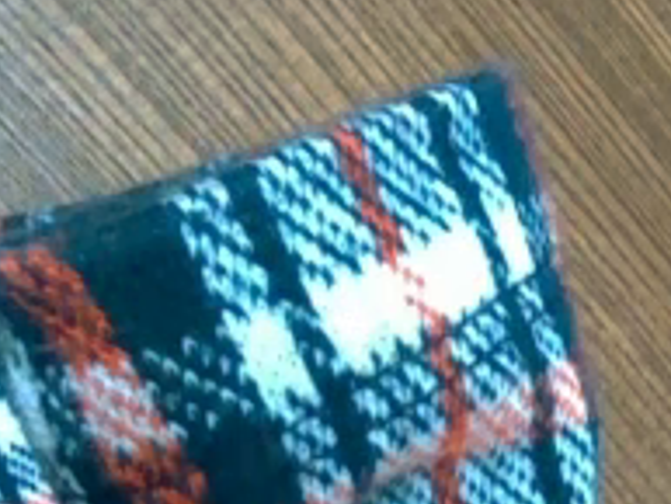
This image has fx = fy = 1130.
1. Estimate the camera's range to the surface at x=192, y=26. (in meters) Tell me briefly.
The camera sees the surface at x=192, y=26 at a depth of 0.193 m.
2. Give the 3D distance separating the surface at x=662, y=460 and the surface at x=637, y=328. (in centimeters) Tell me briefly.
distance from the surface at x=662, y=460 to the surface at x=637, y=328 is roughly 2.6 cm
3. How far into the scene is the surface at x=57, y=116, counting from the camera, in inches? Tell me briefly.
In this image, the depth of the surface at x=57, y=116 is roughly 7.2 in.
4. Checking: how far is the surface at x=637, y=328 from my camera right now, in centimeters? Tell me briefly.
The surface at x=637, y=328 sits 21.3 cm from the camera.
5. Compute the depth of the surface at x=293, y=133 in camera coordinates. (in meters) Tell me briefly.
The surface at x=293, y=133 is at a depth of 0.195 m.
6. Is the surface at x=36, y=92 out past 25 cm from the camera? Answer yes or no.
No
